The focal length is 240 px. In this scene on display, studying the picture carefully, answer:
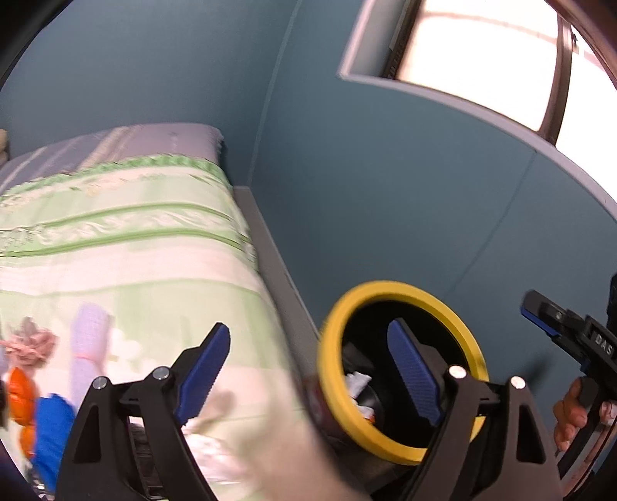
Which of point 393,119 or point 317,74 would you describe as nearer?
point 393,119

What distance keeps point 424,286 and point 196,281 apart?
436 millimetres

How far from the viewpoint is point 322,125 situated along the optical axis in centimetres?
76.2

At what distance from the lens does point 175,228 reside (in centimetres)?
33.6

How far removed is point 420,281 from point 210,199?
1.565 feet

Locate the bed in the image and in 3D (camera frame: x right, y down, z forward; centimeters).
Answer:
(135, 270), at (-23.5, 1.2, 26.0)

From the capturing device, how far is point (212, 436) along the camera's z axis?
155 millimetres

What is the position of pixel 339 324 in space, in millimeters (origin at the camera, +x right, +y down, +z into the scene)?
(36, 73, 270)

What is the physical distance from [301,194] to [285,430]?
87.4 centimetres

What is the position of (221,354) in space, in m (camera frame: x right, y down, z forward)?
(-0.040, 0.042, 0.098)

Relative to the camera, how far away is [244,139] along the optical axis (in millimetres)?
1394

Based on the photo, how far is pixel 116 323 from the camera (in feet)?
0.667

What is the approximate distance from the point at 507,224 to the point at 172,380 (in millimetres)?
455

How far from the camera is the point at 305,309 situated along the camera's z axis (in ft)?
3.176

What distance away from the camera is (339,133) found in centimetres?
68.1

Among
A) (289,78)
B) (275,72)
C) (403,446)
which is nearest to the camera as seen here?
(403,446)

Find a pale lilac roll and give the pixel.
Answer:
(91, 339)

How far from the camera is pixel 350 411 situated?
7.49 inches

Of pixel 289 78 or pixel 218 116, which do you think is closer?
pixel 289 78
